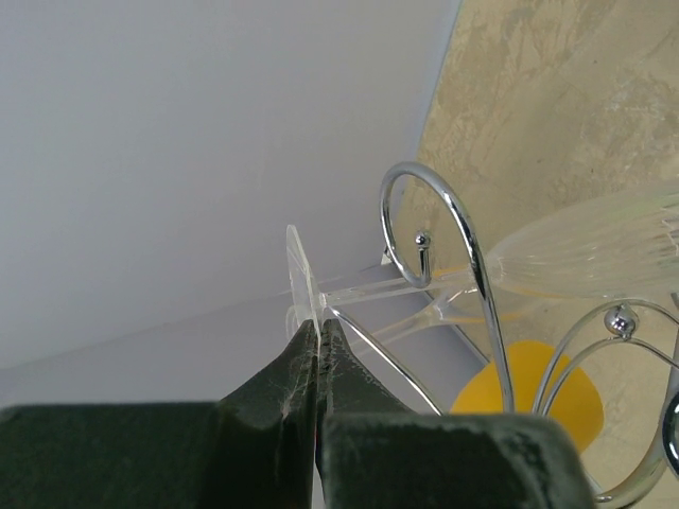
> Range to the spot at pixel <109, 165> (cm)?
Depth: 44.3 cm.
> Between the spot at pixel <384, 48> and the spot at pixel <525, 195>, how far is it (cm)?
Close to 24.8 cm.
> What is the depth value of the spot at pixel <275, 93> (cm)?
Approximately 47.9 cm.
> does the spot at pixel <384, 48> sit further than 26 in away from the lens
Nope
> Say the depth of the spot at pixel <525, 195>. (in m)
I'd say 0.481 m.
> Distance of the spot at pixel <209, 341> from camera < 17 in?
Nope
